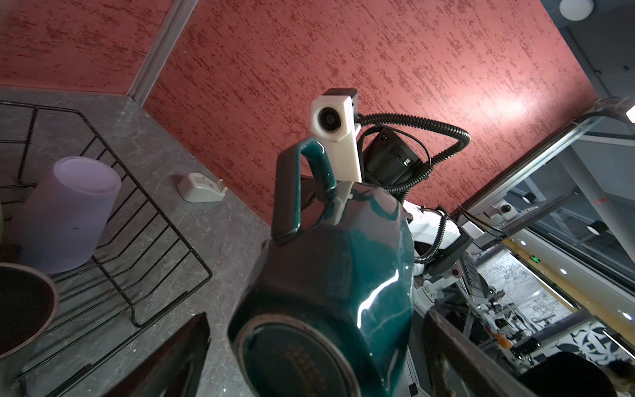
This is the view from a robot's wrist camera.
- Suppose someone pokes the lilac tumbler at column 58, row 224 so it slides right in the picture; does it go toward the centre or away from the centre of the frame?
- toward the centre
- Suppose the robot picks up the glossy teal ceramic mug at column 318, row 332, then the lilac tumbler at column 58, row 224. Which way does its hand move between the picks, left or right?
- left
